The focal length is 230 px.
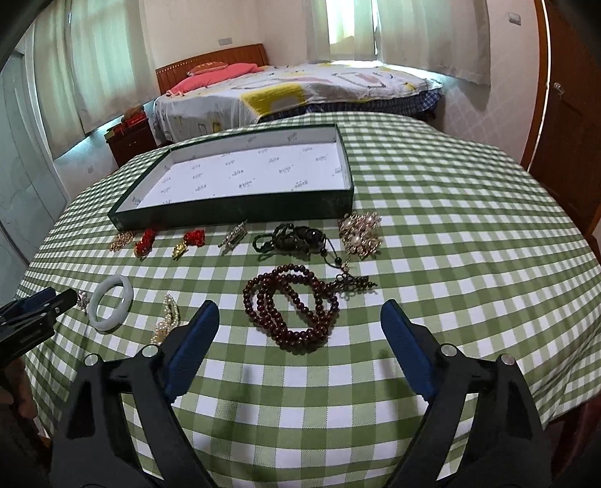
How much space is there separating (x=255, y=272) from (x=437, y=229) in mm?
186

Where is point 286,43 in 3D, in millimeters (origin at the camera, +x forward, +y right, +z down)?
(1902, -156, -2260)

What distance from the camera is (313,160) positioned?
1.088 feet

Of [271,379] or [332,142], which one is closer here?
[271,379]

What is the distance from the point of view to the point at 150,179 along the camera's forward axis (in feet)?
1.117

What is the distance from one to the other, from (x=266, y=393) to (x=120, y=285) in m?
0.201

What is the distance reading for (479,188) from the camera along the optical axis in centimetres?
26.0

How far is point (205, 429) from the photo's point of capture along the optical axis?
0.105 m

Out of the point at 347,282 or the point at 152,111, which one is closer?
the point at 347,282

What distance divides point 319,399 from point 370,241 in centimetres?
13.5

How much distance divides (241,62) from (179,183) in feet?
9.092

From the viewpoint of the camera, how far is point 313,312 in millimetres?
165

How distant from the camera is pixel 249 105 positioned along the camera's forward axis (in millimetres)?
577

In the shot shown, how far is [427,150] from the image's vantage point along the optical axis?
0.346 meters

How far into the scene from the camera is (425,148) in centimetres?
35.1

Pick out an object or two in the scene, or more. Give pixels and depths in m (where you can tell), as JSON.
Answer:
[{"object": "shallow green box", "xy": [232, 213], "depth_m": 0.237}, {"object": "bed", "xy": [300, 85], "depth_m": 0.643}, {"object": "pearl brooch", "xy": [360, 232], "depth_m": 0.202}, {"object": "dark red bead string", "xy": [292, 315]}, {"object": "black cord bracelet", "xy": [292, 236]}]

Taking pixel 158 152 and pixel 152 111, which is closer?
pixel 158 152

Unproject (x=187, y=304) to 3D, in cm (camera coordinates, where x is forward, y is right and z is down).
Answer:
(18.0, -9.9, 5.4)
